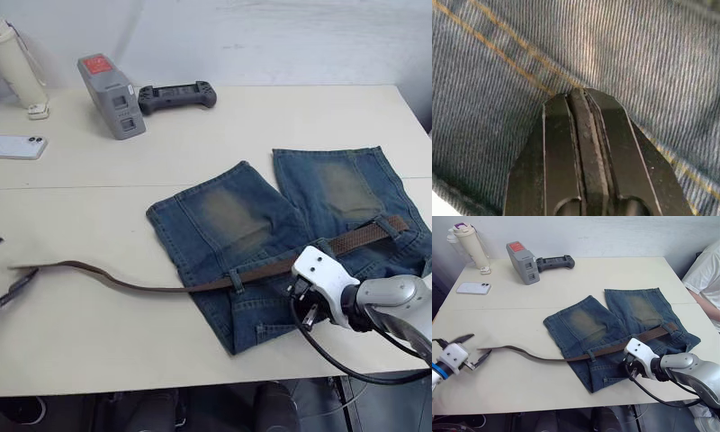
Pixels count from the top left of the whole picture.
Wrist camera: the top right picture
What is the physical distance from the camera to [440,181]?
0.289 ft

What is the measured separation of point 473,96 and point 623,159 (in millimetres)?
50

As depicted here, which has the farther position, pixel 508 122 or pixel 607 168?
pixel 508 122

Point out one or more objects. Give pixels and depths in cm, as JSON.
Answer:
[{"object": "denim shorts", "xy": [460, 16], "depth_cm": 8.9}]

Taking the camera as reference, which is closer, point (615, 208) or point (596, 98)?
point (615, 208)

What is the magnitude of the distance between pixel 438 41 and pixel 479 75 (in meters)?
0.016

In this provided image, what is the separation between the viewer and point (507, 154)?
93mm

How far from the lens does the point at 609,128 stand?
71 mm

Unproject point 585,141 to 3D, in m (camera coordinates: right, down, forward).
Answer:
(0.002, 0.007, 0.068)

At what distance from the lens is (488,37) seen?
0.091 meters

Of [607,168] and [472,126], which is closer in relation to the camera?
[607,168]

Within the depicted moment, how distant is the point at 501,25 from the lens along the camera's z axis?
0.301 feet

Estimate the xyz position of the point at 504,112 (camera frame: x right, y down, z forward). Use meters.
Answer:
(-0.021, 0.001, 0.093)

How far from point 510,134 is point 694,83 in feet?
0.184

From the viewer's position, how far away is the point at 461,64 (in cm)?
9.0

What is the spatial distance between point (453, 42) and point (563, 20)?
0.034 meters

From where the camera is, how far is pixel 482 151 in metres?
0.092

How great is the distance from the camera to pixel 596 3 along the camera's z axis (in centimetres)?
9.4
